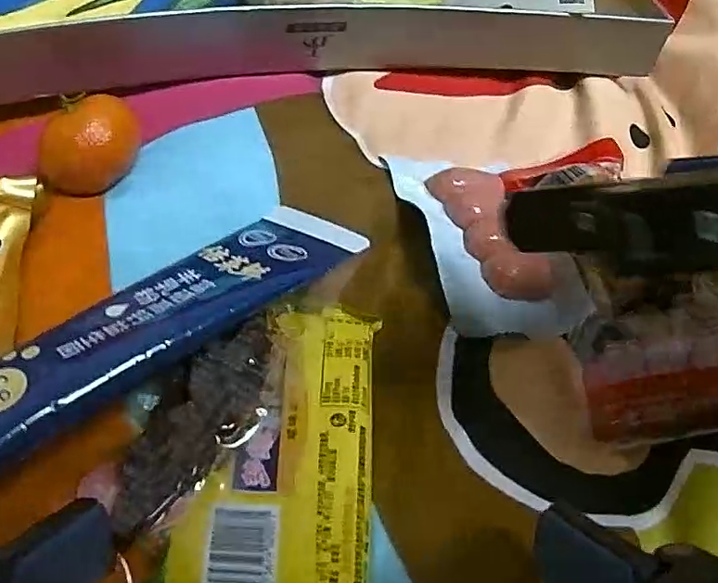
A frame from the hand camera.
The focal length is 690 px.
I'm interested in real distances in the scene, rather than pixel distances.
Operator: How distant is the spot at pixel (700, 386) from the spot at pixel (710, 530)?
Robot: 4.6 cm
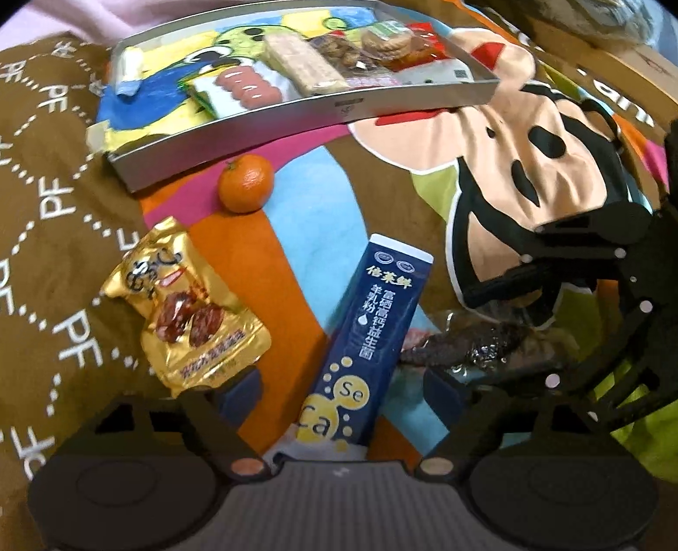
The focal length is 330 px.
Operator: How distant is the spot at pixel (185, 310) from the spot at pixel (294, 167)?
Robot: 11.6 cm
